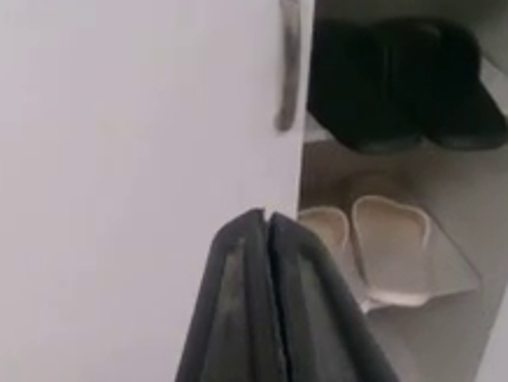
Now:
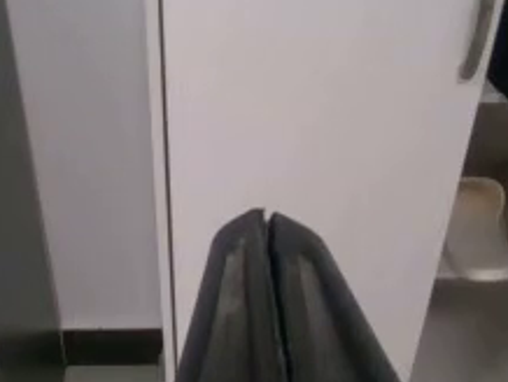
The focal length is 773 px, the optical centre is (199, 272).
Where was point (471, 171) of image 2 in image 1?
[308, 202]
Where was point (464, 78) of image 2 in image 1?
[283, 128]
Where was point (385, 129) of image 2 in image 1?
[204, 192]
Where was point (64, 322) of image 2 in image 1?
out of view
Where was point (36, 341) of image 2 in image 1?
out of view
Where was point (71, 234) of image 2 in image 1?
out of view
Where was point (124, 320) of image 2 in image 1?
out of view
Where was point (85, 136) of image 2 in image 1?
out of view
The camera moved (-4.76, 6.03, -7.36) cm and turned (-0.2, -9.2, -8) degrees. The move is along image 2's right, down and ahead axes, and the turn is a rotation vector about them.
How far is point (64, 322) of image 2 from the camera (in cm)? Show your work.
In image 1: out of view, so can't triangulate
Depth ≈ 109.0 cm
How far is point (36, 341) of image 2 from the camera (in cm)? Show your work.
In image 1: out of view, so can't triangulate
Depth ≈ 92.9 cm
